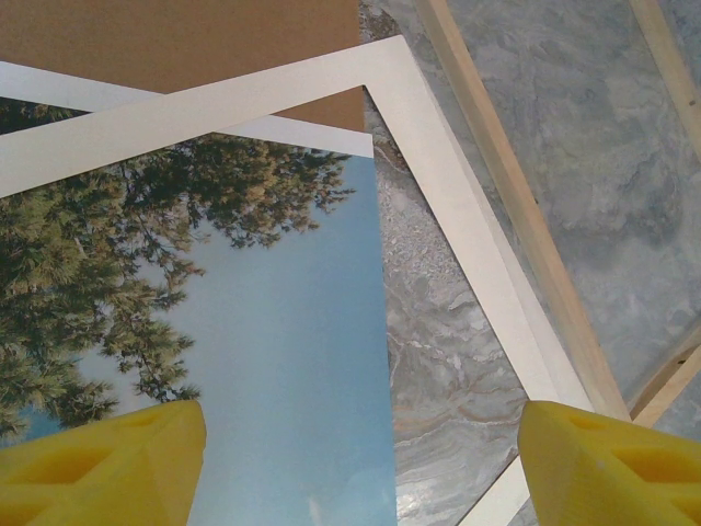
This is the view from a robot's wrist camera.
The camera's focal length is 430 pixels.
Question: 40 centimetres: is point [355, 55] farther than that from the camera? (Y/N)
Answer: N.

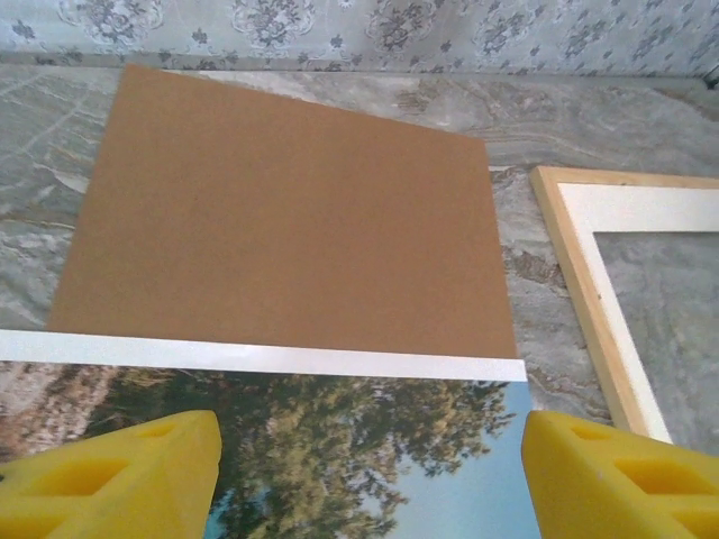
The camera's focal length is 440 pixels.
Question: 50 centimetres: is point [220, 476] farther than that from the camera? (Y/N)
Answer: N.

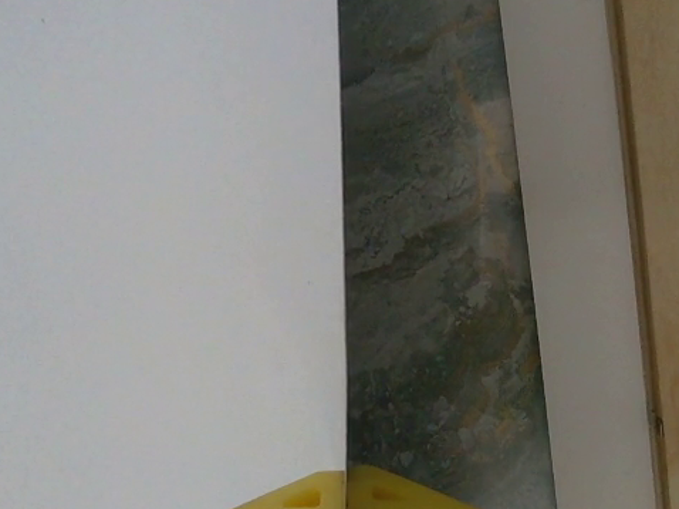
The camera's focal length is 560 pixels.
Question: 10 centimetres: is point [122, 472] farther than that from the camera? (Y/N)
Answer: Y.

